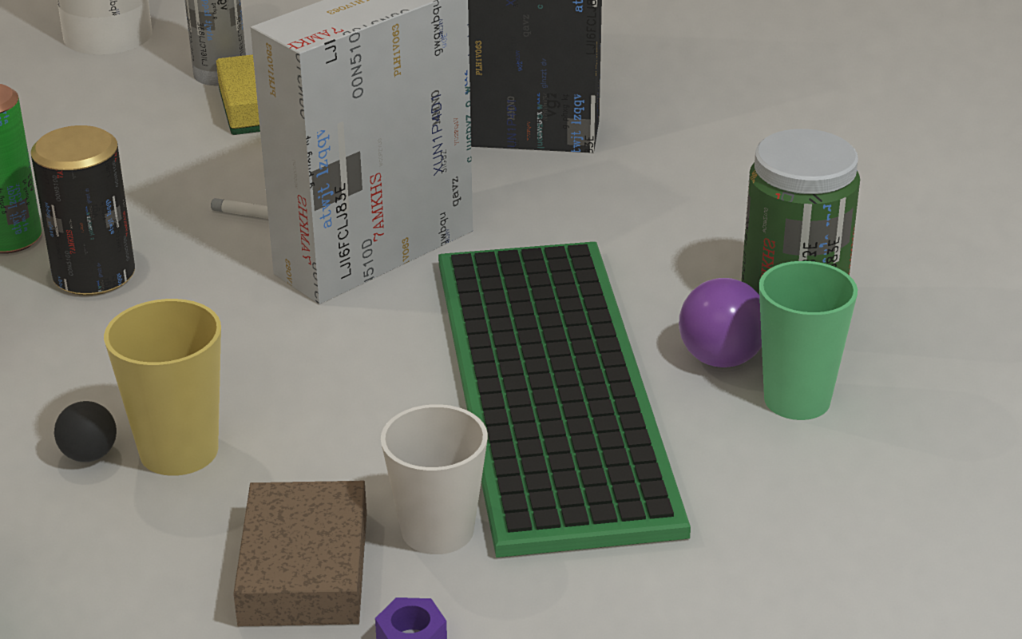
Q: the camera and the jar at pixel 800,202 less than 10 ft apart? Return a boolean.
A: True
Q: Which one is deeper in the image, the ball at pixel 85,431 or the point at 244,85?
A: The point at 244,85 is deeper.
Q: Which one is more distant from the lens: the point at 59,592 or the box at pixel 363,136?
A: The farther one is the box at pixel 363,136.
Q: the depth at the cup at pixel 172,389? I need it in feet. Round it.
A: I'd say 4 ft.
Q: What depth would a depth sensor at the camera report for the point at 545,557? I need it in feet. Round it.
A: Maybe 4 ft.
Q: Guess how far the point at 531,69 is from the lens. I need it in feet. Round it.
A: Roughly 5 ft from the viewpoint.
